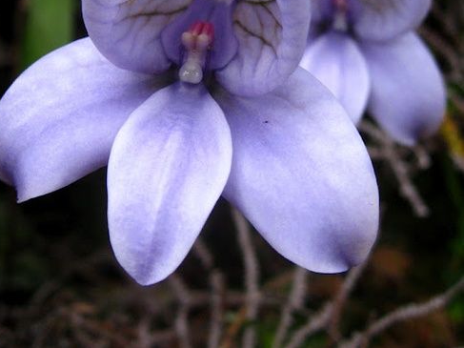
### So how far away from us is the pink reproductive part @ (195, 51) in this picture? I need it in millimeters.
129 millimeters

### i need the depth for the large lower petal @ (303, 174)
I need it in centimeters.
11.9 centimeters

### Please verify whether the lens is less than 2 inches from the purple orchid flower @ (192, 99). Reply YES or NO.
NO

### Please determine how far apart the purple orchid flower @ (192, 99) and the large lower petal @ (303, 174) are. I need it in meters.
0.017 meters

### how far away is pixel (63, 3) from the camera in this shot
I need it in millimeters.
171 millimeters

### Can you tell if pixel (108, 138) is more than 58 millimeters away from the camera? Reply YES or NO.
YES

